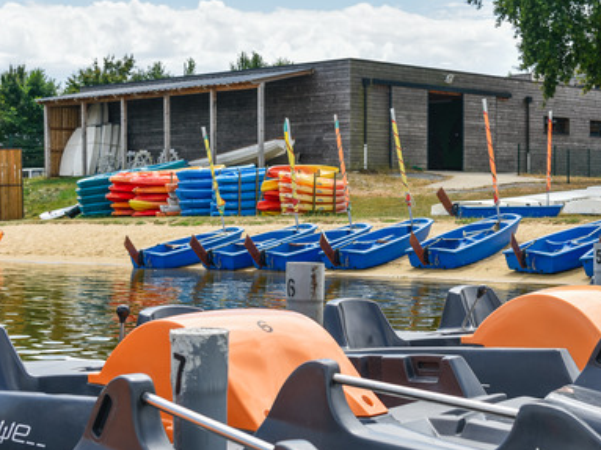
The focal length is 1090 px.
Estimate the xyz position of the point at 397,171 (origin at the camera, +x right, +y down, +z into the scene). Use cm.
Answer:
(362, -199, 4054)

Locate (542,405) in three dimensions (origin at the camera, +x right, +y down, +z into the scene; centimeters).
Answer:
(83, 62, 366)

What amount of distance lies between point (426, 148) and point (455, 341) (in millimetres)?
36321

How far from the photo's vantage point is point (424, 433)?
463 cm

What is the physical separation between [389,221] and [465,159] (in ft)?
61.8

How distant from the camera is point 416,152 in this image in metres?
43.1

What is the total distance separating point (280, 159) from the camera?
41.6 metres

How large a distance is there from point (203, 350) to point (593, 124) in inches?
1979

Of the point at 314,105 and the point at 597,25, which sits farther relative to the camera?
the point at 314,105

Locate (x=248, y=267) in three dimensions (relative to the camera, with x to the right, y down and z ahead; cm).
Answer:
(-107, 88, 2279)

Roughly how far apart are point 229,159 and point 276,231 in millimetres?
17079

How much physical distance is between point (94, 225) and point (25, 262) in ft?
19.4

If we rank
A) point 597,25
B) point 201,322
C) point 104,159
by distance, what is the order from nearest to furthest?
point 201,322
point 597,25
point 104,159

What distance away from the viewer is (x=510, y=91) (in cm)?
4606

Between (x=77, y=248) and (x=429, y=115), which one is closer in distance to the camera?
(x=77, y=248)

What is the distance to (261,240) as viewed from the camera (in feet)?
79.5

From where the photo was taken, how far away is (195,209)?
33.1 m

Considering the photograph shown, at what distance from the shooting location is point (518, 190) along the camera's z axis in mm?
35886

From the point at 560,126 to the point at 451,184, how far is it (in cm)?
1252

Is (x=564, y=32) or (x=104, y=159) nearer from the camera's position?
(x=564, y=32)

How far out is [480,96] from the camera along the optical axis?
147 feet

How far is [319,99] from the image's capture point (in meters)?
41.1

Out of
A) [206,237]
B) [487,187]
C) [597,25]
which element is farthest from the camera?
[487,187]
